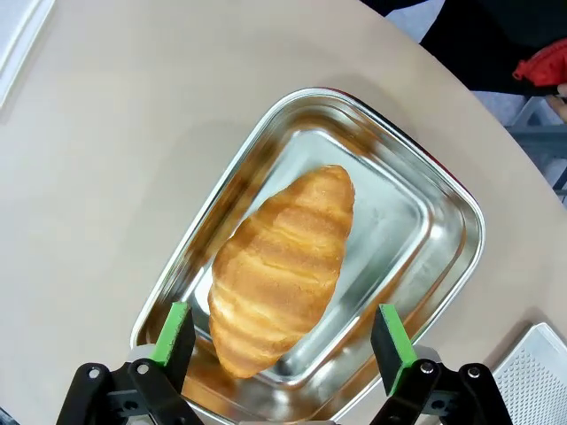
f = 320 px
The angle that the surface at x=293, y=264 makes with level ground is 19 degrees.
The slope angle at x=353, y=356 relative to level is 83 degrees.
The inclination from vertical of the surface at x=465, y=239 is 5 degrees.
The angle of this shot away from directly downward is 11 degrees.
